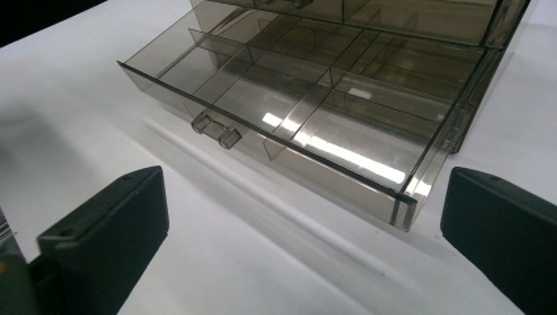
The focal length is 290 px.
- In terms of distance to the camera, which is greater: the drawer seen at (x=296, y=112) or pixel (x=104, y=55)?
- pixel (x=104, y=55)
- Pixel (x=245, y=197) closer than 100 millimeters to the lens?
- nope
- From the viewpoint of this shot, is pixel (x=142, y=84) under 100 millimeters away?
- nope
- Say the depth of pixel (x=528, y=53). Use mm.
- approximately 234 millimeters
- How far is pixel (x=19, y=217) from me, looking through this camera in mm?
- approximately 211 millimeters
- Not the pixel distance, the real one: how far is pixel (x=528, y=53) from pixel (x=414, y=221) in mm?
- approximately 194 millimeters
- What's the depth of pixel (x=277, y=67) in this frame in mm?
- approximately 234 millimeters
